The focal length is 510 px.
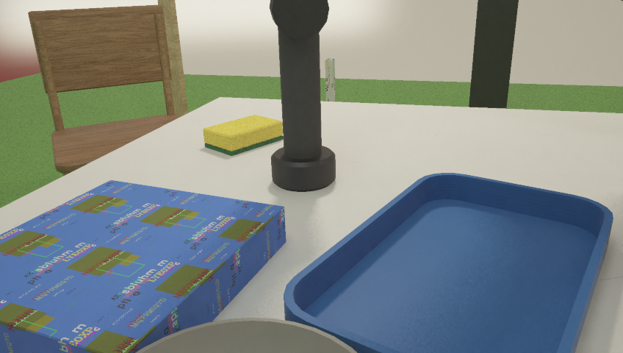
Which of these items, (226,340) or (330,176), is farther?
(330,176)

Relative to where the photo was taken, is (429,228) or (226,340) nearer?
(226,340)

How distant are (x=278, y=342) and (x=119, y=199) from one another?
9.85 inches

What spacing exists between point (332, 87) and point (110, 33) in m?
1.034

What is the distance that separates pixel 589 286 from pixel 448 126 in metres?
0.492

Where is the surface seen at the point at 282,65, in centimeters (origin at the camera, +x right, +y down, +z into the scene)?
(-3.1, -11.8, 55.0)

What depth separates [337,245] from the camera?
0.403 meters

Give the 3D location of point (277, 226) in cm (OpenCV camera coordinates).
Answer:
(-3.0, 4.4, 45.0)

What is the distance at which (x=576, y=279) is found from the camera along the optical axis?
0.398 meters

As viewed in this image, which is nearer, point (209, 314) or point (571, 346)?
point (571, 346)

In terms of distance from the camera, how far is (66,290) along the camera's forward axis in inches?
13.49

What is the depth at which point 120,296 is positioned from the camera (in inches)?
13.20

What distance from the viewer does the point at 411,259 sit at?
0.432 meters

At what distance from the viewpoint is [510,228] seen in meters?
0.479

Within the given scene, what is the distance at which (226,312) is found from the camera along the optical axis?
376 mm

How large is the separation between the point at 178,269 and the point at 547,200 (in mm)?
344

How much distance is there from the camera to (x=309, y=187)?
0.576 meters
